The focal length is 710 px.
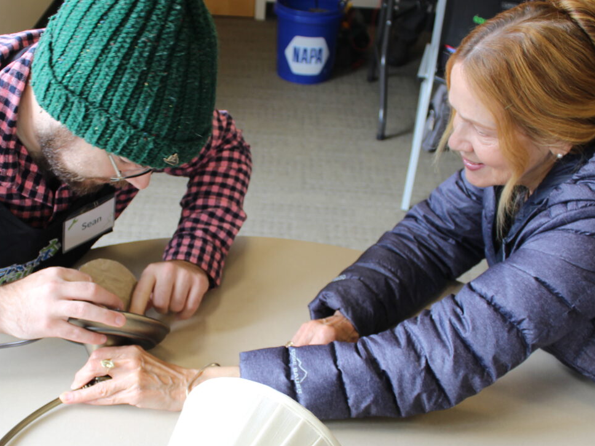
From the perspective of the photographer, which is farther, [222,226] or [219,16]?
[219,16]

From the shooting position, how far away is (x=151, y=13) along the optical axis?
35.4 inches

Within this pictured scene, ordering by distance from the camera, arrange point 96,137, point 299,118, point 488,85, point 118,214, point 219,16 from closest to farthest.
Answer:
1. point 96,137
2. point 488,85
3. point 118,214
4. point 299,118
5. point 219,16

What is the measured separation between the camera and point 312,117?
3.78 metres

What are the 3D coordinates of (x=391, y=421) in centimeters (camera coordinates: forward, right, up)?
(99, 13, -28)

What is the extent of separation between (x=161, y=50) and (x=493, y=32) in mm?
527

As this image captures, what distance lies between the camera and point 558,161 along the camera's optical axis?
3.72 feet

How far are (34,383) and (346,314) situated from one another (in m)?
0.50

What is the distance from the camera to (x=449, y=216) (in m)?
1.34

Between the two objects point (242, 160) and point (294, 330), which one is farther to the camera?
point (242, 160)

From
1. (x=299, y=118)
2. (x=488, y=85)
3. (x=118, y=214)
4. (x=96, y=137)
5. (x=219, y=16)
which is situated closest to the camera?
(x=96, y=137)

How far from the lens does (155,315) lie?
45.5 inches

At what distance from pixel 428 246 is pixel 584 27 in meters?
0.44

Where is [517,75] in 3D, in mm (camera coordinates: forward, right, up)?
(1079, 319, 215)

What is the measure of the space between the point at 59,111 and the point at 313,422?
55cm

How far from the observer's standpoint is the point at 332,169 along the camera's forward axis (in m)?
3.34

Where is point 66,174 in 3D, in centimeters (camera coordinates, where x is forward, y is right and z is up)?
(109, -36, 8)

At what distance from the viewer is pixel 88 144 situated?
1.01 meters

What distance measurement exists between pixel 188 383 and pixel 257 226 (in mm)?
1862

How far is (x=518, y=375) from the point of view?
3.64 feet

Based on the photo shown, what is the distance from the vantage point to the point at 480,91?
1.12m

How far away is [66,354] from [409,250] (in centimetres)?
63

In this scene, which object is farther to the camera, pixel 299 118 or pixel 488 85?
pixel 299 118
